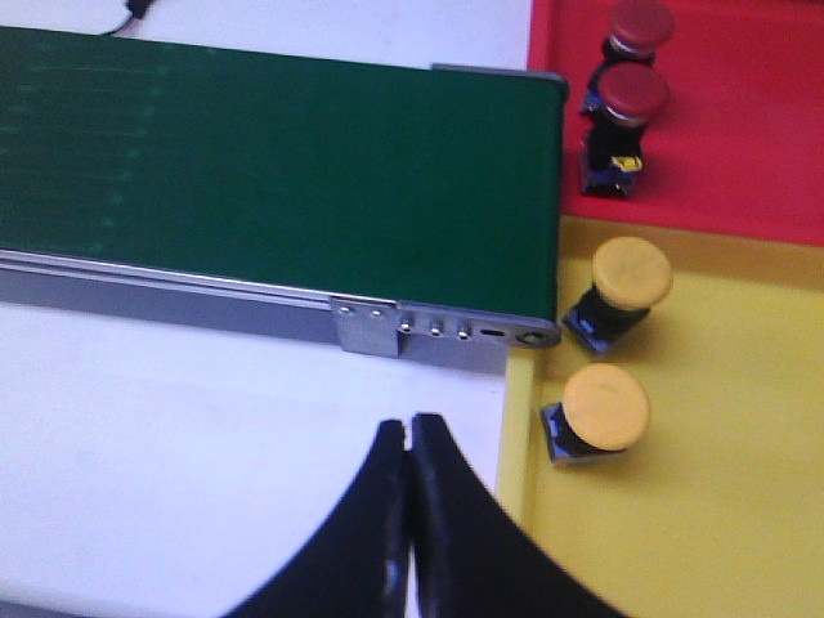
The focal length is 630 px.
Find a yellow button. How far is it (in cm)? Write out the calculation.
Pixel: (605, 402)
Edge pixels: (577, 435), (633, 379)
Apparent size = √((633 - 577)² + (435 - 379)²) = 79 px
True size ≈ 3.6 cm
Depth = focal length × true size / apparent size = 630 × 3.6 / 79 = 28.7 cm
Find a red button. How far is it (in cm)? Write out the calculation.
Pixel: (634, 90)
Edge pixels: (599, 90), (668, 90)
Apparent size = 668 - 599 = 69 px
True size ≈ 3.7 cm
Depth = focal length × true size / apparent size = 630 × 3.7 / 69 = 33.8 cm
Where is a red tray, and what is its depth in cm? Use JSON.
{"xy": [734, 151], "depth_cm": 42.3}
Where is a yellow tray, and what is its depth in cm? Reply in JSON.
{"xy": [699, 524], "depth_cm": 32.3}
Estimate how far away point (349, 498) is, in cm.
8.6
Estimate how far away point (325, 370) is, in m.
0.366
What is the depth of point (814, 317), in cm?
37.2
